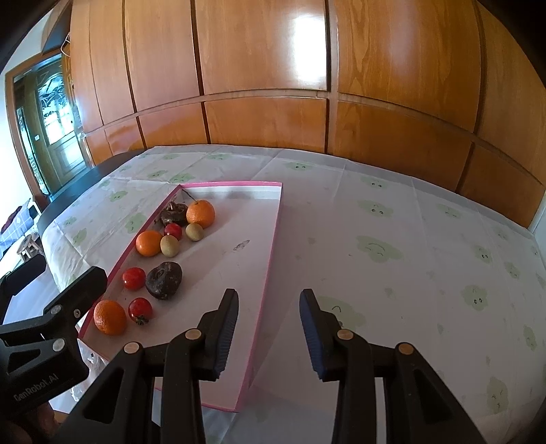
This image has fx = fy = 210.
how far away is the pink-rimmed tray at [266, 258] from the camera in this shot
241 millimetres
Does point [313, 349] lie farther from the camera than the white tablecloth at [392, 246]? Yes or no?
No
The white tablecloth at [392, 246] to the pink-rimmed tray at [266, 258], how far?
177 millimetres
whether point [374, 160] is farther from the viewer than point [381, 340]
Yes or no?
Yes
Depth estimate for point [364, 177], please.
389 millimetres
